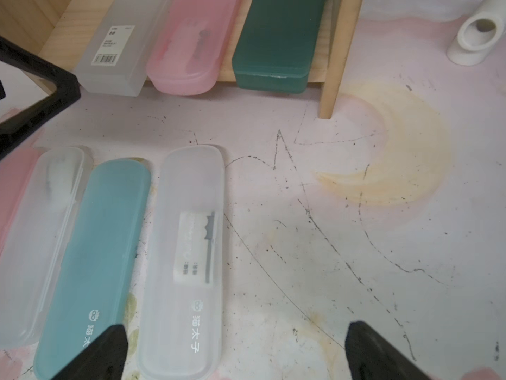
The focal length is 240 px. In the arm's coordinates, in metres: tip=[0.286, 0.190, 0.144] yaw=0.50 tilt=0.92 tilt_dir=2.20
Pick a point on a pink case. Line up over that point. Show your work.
Pink case: at (184, 63)
Where the gripper would land: (258, 329)
Error right in the image ≈ -0.059 m
Error up in the image ≈ 0.218 m
Image right, in the arm's axes = (cos(yaw), sin(yaw)) = (cos(0.50), sin(0.50)) = (0.878, 0.479)
Image up, in the arm's axes = (-sin(yaw), cos(yaw)) = (-0.479, 0.878)
Move = error right × image right + error up × image up = -0.059 × (0.878, 0.479) + 0.218 × (-0.479, 0.878) = (-0.156, 0.163) m
Target = tip + move = (0.286, 0.190) + (-0.156, 0.163) = (0.130, 0.353) m
Distance to move = √((-0.156)² + 0.163²) = 0.226 m
Already lined up (within 0.02 m)? 0.226 ≥ 0.02, so no
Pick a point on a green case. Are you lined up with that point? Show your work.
Green case: at (273, 54)
Where the gripper would land: (258, 329)
Error right in the image ≈ 0.027 m
Error up in the image ≈ 0.202 m
Image right, in the arm's axes = (cos(yaw), sin(yaw)) = (cos(0.50), sin(0.50)) = (0.878, 0.479)
Image up, in the arm's axes = (-sin(yaw), cos(yaw)) = (-0.479, 0.878)
Move = error right × image right + error up × image up = 0.027 × (0.878, 0.479) + 0.202 × (-0.479, 0.878) = (-0.073, 0.190) m
Target = tip + move = (0.286, 0.190) + (-0.073, 0.190) = (0.213, 0.380) m
Distance to move = √((-0.073)² + 0.190²) = 0.204 m
Lined up (within 0.02 m)? 0.204 ≥ 0.02, so no
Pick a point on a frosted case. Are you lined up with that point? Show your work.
Frosted case: at (179, 335)
Where the gripper would land: (258, 329)
Error right in the image ≈ -0.070 m
Error up in the image ≈ -0.005 m
Image right, in the arm's axes = (cos(yaw), sin(yaw)) = (cos(0.50), sin(0.50)) = (0.878, 0.479)
Image up, in the arm's axes = (-sin(yaw), cos(yaw)) = (-0.479, 0.878)
Move = error right × image right + error up × image up = -0.070 × (0.878, 0.479) + (-0.005) × (-0.479, 0.878) = (-0.059, -0.038) m
Target = tip + move = (0.286, 0.190) + (-0.059, -0.038) = (0.227, 0.152) m
Distance to move = √((-0.059)² + (-0.038)²) = 0.070 m
Lined up (within 0.02 m)? 0.070 ≥ 0.02, so no
